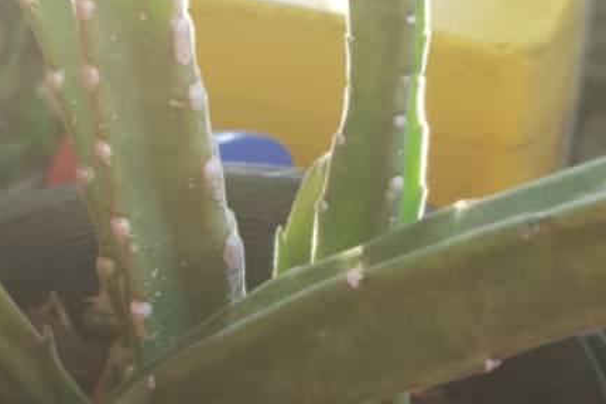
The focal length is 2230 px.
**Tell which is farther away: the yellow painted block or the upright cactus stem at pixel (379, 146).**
yellow painted block

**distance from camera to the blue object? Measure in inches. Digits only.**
21.7

